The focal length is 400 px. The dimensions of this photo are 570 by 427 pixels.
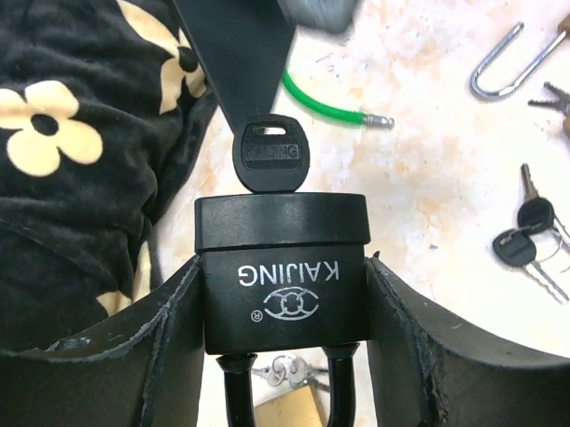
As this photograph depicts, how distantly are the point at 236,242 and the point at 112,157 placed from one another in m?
0.357

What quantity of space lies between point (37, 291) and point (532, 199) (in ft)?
1.449

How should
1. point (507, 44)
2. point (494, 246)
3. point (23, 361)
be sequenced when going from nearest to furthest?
1. point (23, 361)
2. point (494, 246)
3. point (507, 44)

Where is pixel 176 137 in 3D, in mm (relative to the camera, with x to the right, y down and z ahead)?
(-138, -97, 515)

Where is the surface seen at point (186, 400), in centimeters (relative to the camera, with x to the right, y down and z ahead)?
(-2.6, 4.9, 10.5)

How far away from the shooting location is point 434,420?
0.238 ft

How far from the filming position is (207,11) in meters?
0.166

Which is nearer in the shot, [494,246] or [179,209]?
[494,246]

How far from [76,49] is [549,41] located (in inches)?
17.90

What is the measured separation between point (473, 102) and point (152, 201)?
0.366 m

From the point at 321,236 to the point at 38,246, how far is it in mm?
359

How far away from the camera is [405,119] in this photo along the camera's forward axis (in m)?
0.394

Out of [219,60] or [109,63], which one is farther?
[109,63]

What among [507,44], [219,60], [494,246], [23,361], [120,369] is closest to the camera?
[23,361]

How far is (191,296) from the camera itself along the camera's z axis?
0.366 feet

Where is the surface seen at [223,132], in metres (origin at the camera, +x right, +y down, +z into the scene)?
(-0.080, -0.104, 0.523)

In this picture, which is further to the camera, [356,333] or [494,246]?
[494,246]

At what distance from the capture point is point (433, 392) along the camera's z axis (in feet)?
0.240

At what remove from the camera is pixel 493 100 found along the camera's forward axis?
0.356 meters

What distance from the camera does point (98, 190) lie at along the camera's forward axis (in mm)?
418

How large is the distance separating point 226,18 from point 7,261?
1.099 ft

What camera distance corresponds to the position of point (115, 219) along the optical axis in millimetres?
431

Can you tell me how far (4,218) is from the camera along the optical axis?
0.367 metres
